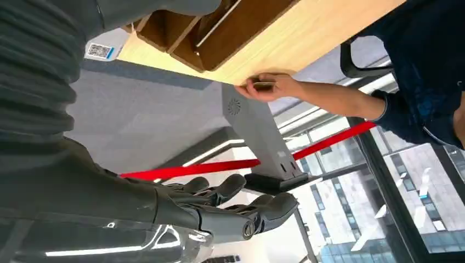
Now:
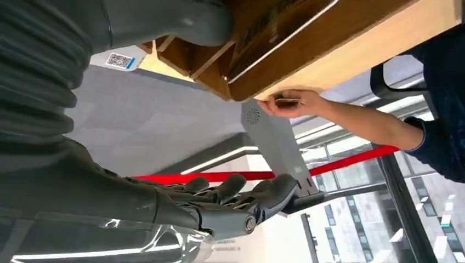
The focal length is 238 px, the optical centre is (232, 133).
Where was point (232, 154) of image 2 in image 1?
[219, 148]
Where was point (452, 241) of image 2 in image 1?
[431, 212]
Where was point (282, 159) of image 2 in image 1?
[265, 145]
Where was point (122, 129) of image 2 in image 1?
[104, 133]
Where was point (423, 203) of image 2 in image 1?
[402, 179]
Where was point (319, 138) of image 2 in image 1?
[301, 126]
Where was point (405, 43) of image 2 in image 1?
[363, 22]
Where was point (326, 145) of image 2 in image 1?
[308, 132]
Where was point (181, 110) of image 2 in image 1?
[164, 109]
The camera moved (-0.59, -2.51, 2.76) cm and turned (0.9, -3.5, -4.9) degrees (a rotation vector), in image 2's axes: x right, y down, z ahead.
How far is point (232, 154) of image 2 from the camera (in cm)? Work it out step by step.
In image 1: (219, 148)
Lens distortion: small
Corrected for the turn = (219, 148) rotated by (-0.9, 3.5, 4.9) degrees = (232, 151)
Parallax in y = 151 - 154 = -3 px, too small to triangulate
Depth ≈ 336.0 cm
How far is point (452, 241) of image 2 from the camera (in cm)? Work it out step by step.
In image 1: (431, 212)
Lens distortion: small
Corrected for the turn = (431, 212) rotated by (-0.9, 3.5, 4.9) degrees = (450, 239)
Parallax in x = 450 - 452 = -2 px, too small to triangulate
Depth ≈ 262.2 cm
